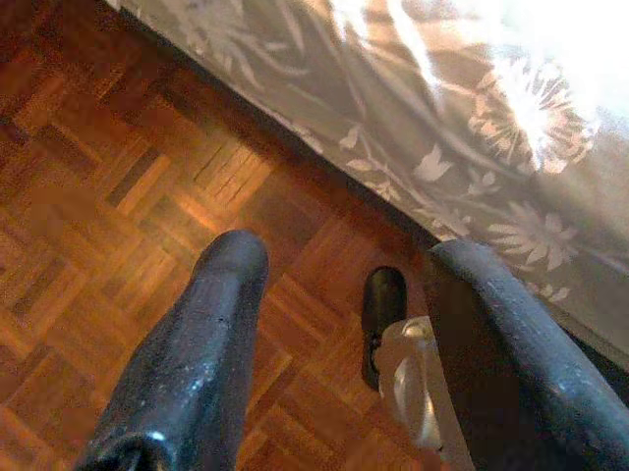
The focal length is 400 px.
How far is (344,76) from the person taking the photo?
31.9 cm

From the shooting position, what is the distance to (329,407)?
0.670m

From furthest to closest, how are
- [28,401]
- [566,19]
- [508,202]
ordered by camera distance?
[28,401] → [508,202] → [566,19]

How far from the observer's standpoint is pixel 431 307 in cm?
10.2

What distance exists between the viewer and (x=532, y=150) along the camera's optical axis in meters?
0.269

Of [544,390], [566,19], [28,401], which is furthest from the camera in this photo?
[28,401]

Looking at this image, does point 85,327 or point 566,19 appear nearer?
point 566,19

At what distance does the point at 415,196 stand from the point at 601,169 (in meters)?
0.185

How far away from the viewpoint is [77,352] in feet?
2.227

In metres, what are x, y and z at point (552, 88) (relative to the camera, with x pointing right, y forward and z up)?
(0.154, 0.252, 0.096)

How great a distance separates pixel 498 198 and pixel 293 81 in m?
0.216

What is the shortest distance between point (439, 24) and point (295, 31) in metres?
0.114

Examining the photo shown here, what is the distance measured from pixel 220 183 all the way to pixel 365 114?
0.402 metres

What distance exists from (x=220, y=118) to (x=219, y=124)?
0.011 metres

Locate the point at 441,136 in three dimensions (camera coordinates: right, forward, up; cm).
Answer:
(10.0, 30.9, 7.8)

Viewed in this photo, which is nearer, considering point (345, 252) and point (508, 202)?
point (508, 202)

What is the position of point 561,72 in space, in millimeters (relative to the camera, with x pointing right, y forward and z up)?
(158, 249, 105)

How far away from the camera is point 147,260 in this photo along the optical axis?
0.685 m

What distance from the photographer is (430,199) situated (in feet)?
1.325

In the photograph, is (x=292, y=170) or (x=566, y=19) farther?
(x=292, y=170)

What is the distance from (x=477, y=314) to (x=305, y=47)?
0.302m

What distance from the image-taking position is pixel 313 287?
26.86 inches

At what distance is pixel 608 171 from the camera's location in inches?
10.08
